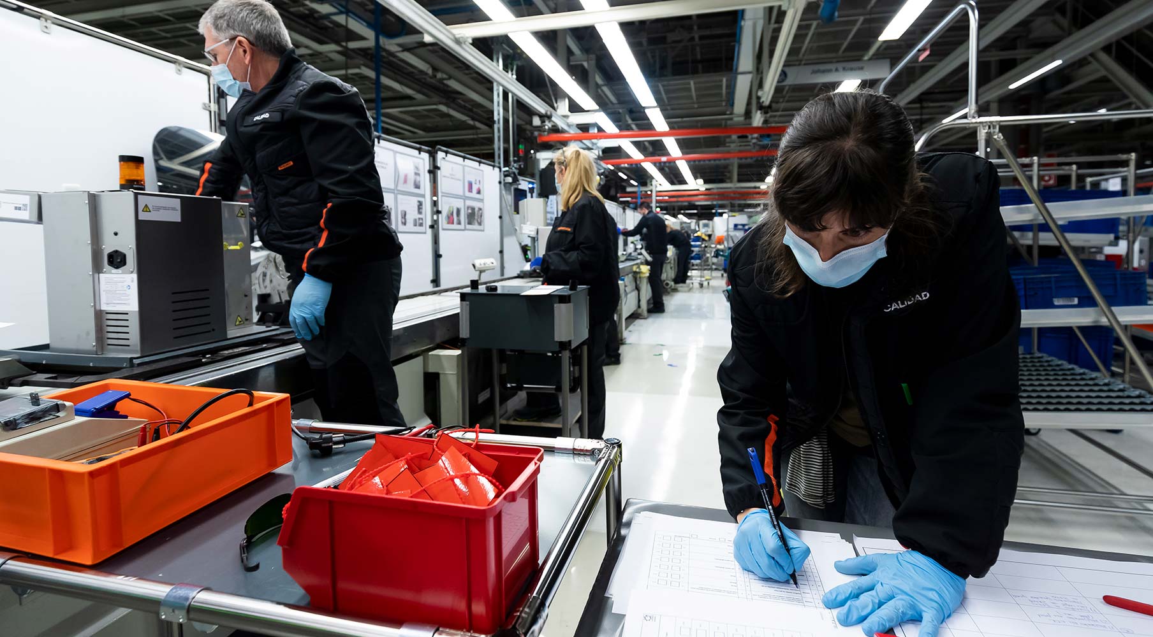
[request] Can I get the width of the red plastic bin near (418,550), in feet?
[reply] 0.8 ft
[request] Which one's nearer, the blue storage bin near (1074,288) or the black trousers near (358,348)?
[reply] the black trousers
